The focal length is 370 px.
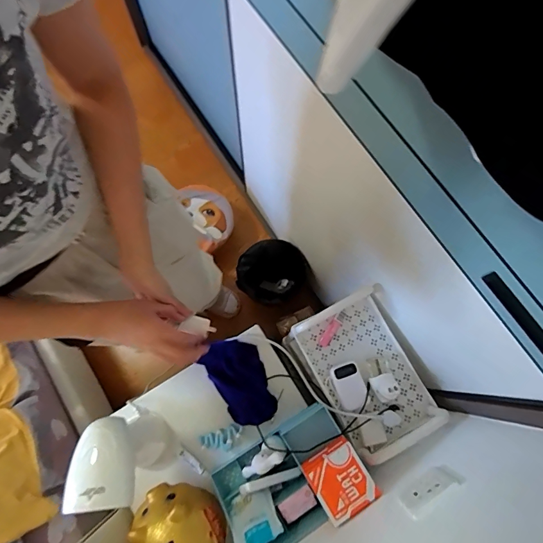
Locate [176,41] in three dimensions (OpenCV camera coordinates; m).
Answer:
(-0.367, -0.886, 1.424)

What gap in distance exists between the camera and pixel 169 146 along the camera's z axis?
5.047 ft

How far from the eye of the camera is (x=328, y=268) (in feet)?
3.739

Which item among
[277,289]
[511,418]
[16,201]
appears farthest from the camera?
[277,289]

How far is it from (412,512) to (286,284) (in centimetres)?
86.6

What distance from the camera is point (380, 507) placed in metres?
0.716

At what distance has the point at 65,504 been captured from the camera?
58.9 centimetres

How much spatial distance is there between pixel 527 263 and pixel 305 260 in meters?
0.828

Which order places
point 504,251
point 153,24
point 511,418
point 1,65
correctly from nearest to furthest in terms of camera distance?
point 1,65
point 504,251
point 511,418
point 153,24

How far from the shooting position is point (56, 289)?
501 mm

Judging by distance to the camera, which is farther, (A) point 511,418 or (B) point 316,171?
(B) point 316,171

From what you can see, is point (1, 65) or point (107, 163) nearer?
point (1, 65)

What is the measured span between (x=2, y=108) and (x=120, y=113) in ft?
0.708

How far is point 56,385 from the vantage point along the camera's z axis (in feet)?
3.391

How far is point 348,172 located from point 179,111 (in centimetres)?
103.8

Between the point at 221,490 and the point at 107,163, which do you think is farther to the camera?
the point at 221,490

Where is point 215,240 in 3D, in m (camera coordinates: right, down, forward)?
(-0.196, -0.109, 1.290)

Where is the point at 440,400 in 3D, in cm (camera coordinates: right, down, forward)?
(36.6, 28.0, 80.0)

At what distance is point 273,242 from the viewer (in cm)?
128.0

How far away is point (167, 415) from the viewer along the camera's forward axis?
2.872ft

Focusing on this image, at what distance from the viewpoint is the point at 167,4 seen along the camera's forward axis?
132.8 cm

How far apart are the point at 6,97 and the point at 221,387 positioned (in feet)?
2.352

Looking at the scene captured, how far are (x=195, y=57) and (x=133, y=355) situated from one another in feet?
3.744
